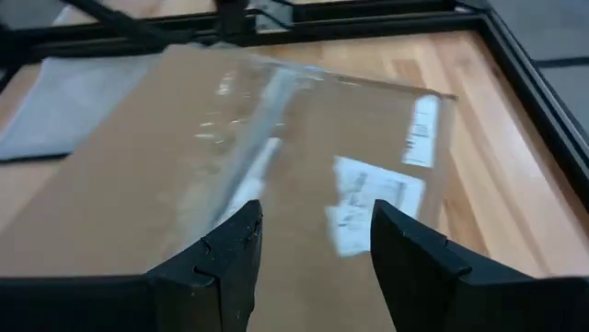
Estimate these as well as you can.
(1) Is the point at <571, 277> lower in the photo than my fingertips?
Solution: yes
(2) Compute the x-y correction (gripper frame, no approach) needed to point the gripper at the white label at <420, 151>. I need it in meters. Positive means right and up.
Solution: [+0.135, -0.052]
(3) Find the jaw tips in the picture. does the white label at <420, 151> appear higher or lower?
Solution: higher
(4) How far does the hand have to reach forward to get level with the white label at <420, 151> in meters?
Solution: 0.230
